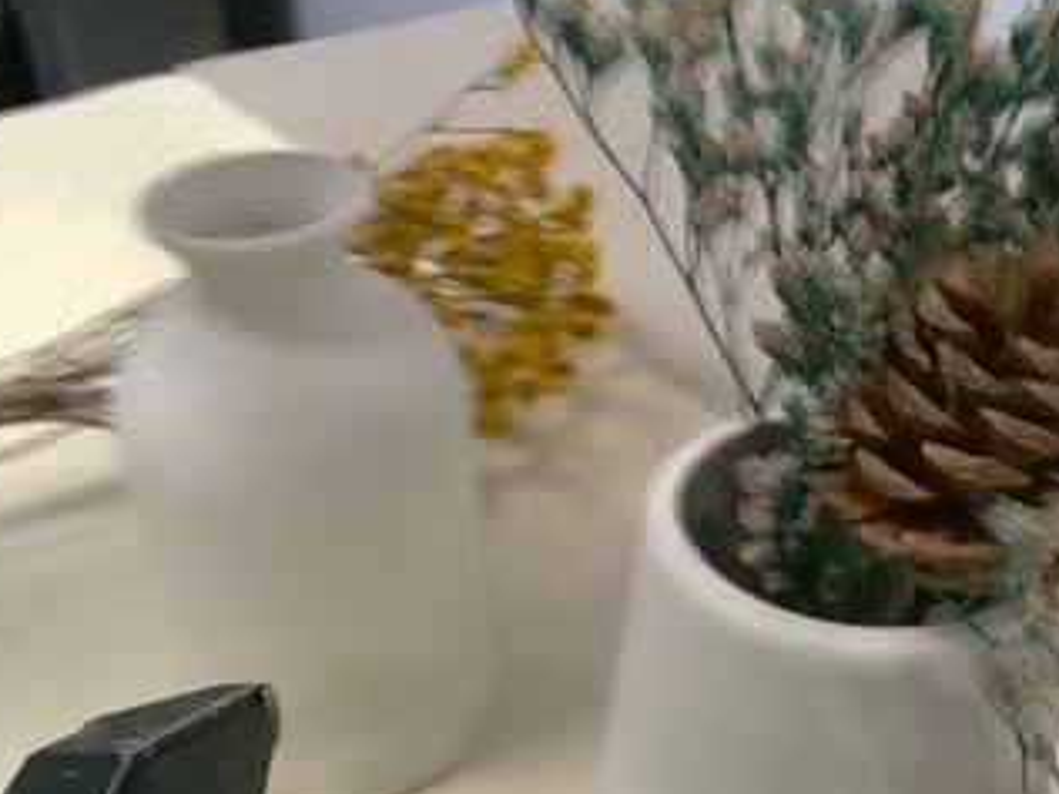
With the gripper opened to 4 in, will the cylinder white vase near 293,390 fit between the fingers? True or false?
True
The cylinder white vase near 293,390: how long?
5.9 in
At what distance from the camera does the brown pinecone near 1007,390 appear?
5.7 in
